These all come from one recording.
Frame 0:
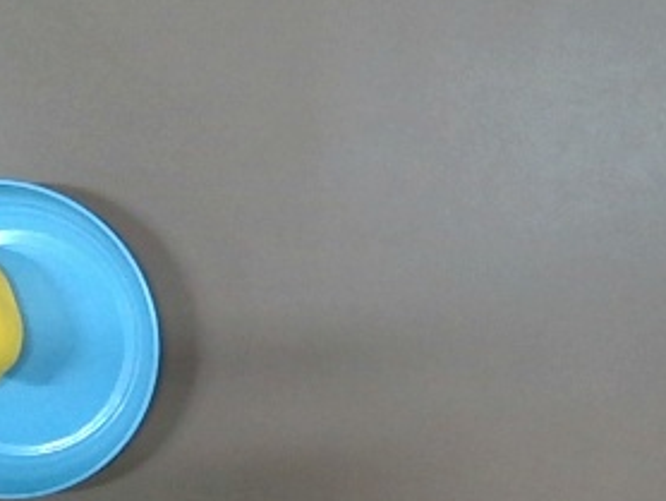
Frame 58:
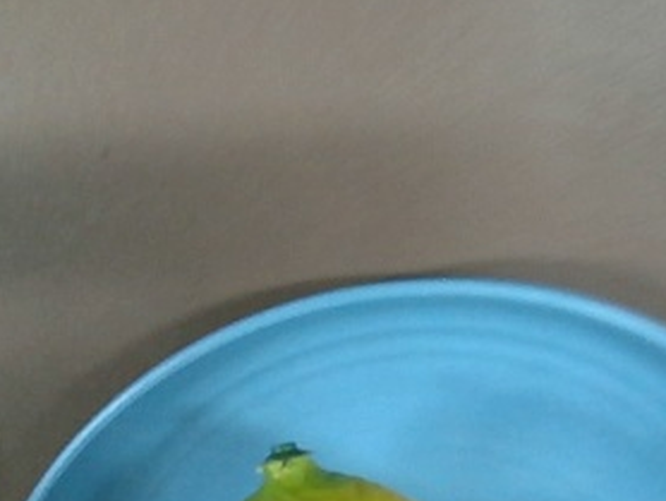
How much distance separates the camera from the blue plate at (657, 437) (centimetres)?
18.8 cm from the camera.
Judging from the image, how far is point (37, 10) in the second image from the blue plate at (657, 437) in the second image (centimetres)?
They're about 15.6 cm apart.
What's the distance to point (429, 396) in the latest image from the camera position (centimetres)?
19.3 cm from the camera.
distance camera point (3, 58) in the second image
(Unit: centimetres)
The camera is 20.2 cm from point (3, 58) in the second image.
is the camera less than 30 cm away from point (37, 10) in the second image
Yep.
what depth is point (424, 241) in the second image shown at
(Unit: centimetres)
It's about 20.0 cm away.
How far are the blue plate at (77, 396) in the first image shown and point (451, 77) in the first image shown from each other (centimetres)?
About 30.6 cm apart.
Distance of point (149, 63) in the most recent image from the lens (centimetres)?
Point (149, 63) in the most recent image sits about 19.9 cm away.
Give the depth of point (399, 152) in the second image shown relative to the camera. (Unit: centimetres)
Somewhere near 19.8 cm.
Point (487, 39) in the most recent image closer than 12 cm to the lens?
Nope.
